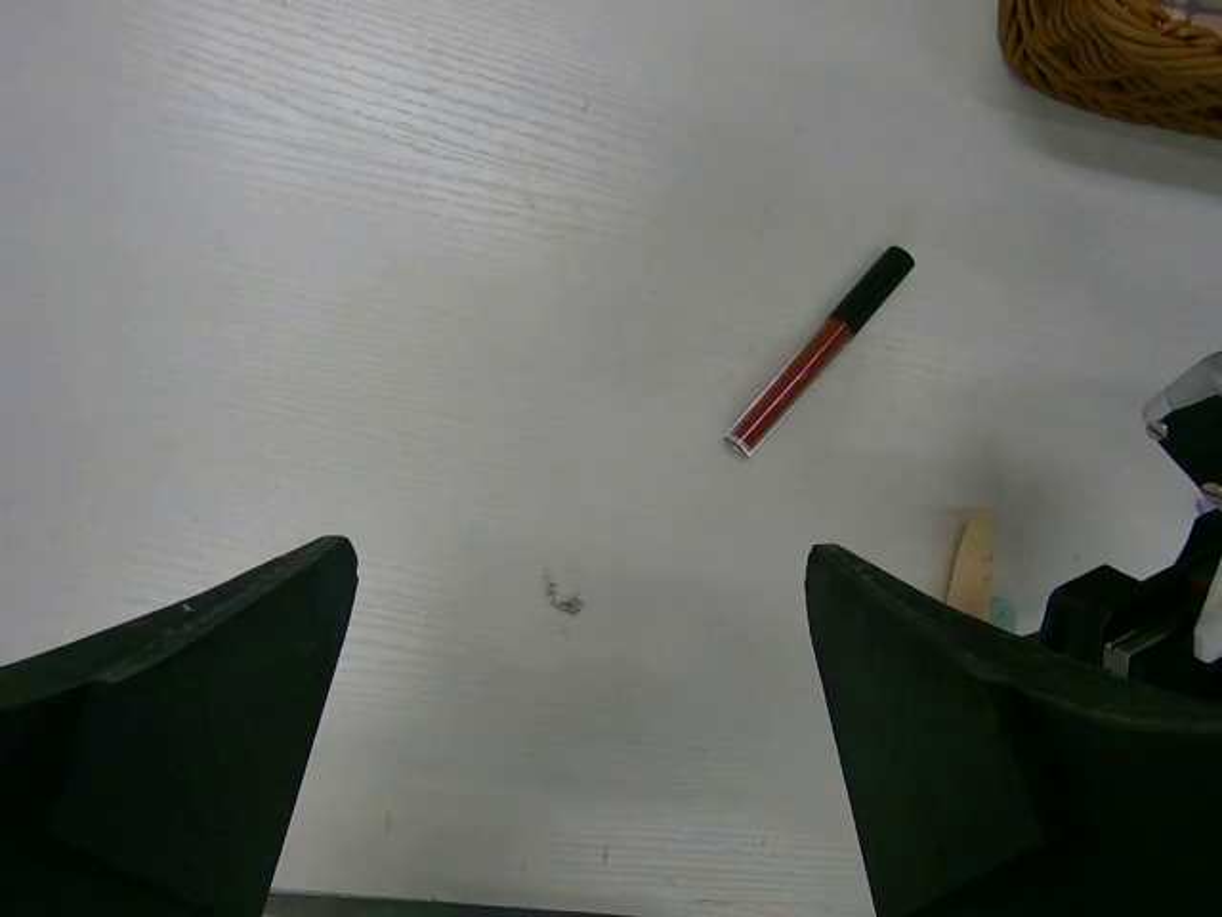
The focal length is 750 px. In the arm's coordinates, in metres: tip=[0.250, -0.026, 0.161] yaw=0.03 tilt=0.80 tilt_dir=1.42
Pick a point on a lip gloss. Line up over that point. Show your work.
Lip gloss: at (881, 281)
Where the gripper would land: (522, 475)
Gap right in the image ≈ 0.142 m
Gap up in the image ≈ 0.077 m
Image right, in the arm's axes = (cos(yaw), sin(yaw)) = (cos(0.03), sin(0.03)) = (1.000, 0.030)
Image up, in the arm's axes = (-sin(yaw), cos(yaw)) = (-0.030, 1.000)
Move = gap right × image right + gap up × image up = 0.142 × (1.000, 0.030) + 0.077 × (-0.030, 1.000) = (0.140, 0.081) m
Goal = tip + move = (0.250, -0.026) + (0.140, 0.081) = (0.390, 0.055) m
Length of the move = √(0.140² + 0.081²) = 0.162 m
Lined up before moving (within 0.02 m)? 0.162 ≥ 0.02, so no
